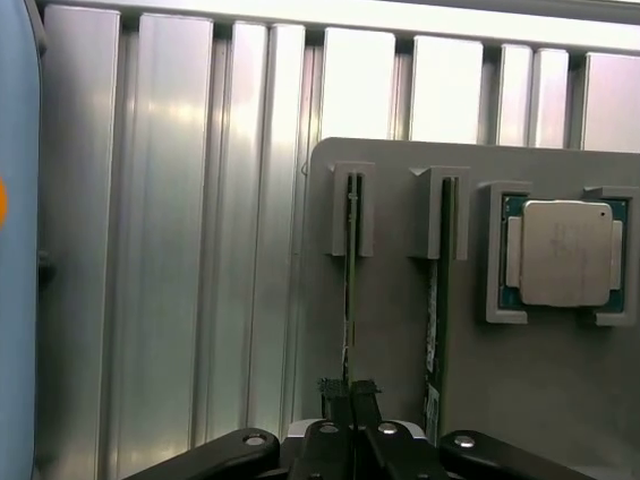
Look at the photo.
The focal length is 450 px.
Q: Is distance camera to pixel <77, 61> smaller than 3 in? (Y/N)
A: N
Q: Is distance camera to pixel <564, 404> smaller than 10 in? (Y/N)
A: Y
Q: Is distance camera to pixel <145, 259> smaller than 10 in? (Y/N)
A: Y
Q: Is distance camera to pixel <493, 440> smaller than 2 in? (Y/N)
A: N
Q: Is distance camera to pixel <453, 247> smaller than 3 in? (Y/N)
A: N
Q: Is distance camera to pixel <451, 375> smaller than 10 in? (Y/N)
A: Y
